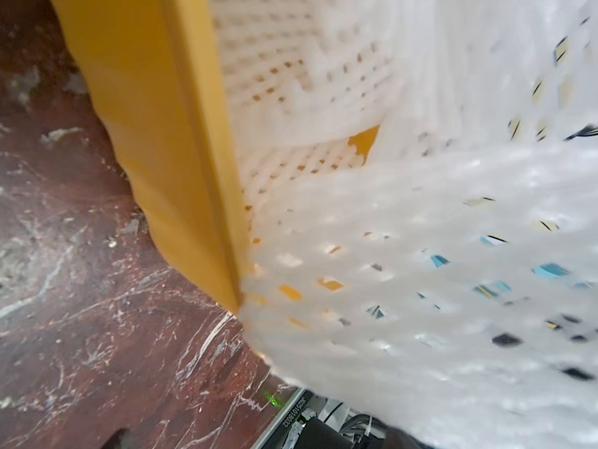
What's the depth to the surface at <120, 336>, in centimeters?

14.3 cm, roughly.

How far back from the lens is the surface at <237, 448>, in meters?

Its depth is about 0.300 m.

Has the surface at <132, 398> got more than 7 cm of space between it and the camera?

yes

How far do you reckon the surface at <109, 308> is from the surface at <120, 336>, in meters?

About 0.016 m, straight-line.

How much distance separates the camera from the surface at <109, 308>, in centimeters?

13.4 cm, roughly.

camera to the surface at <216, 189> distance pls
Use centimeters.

I'd estimate 6.8 cm.

